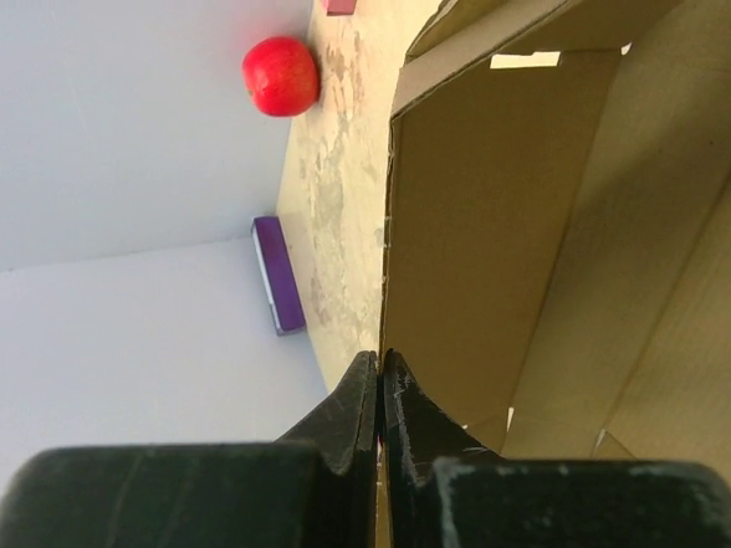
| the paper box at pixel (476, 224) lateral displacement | 0.033 m right. |
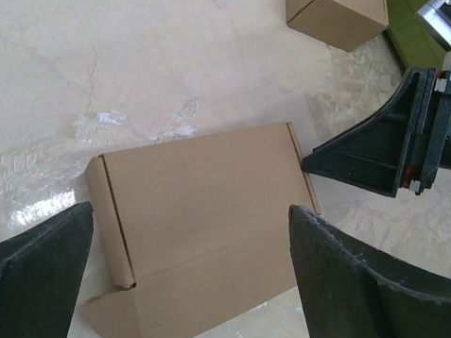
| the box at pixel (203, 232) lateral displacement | 0.004 m right. |
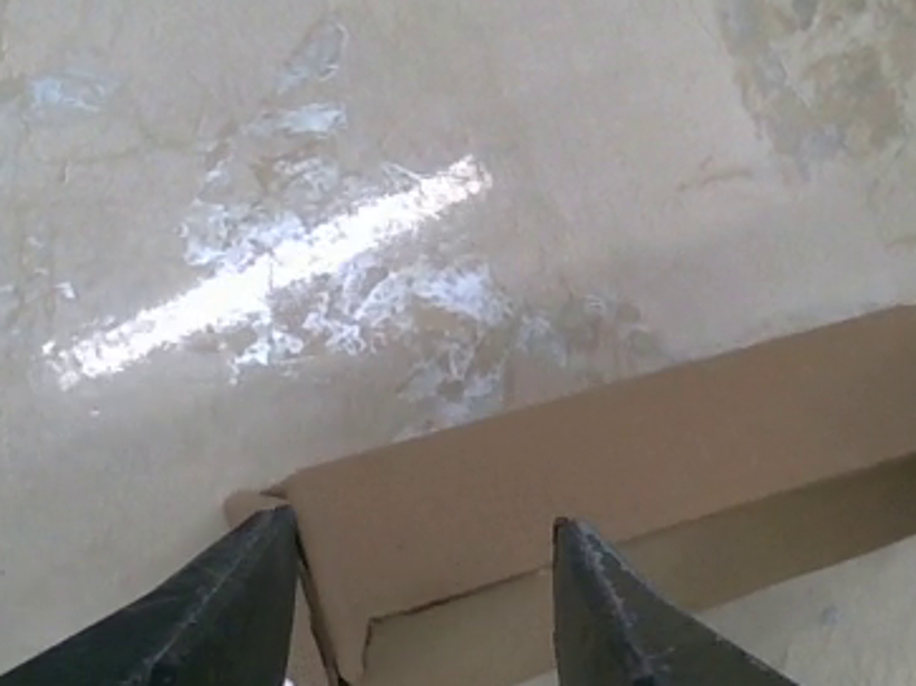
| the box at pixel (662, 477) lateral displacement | 0.051 m right. |
